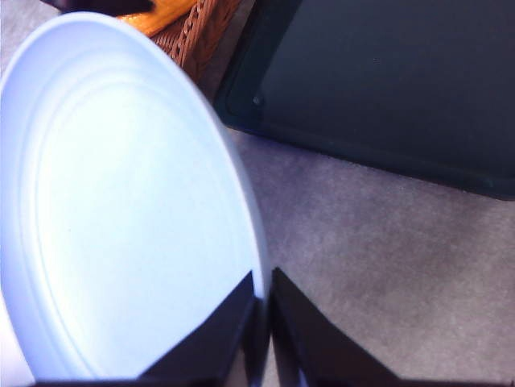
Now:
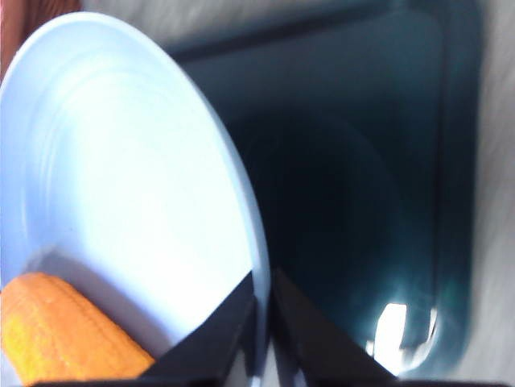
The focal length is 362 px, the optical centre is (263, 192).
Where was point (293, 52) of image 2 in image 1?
out of view
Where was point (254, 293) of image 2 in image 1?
on the gripper
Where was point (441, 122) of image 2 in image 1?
out of view
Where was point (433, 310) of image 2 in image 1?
out of view
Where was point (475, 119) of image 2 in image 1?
out of view
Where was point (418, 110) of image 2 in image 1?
out of view
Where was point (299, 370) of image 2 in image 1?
on the gripper
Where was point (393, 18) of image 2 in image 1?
out of view
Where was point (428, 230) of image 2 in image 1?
out of view
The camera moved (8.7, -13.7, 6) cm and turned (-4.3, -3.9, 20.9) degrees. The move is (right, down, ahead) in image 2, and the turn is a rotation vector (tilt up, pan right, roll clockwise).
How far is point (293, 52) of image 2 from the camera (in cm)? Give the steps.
Match in image 1: out of view, so can't triangulate
Estimated depth ≈ 18.5 cm
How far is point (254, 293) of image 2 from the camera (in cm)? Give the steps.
Match in image 1: it moves with the camera, so can't triangulate
Estimated depth ≈ 10.0 cm
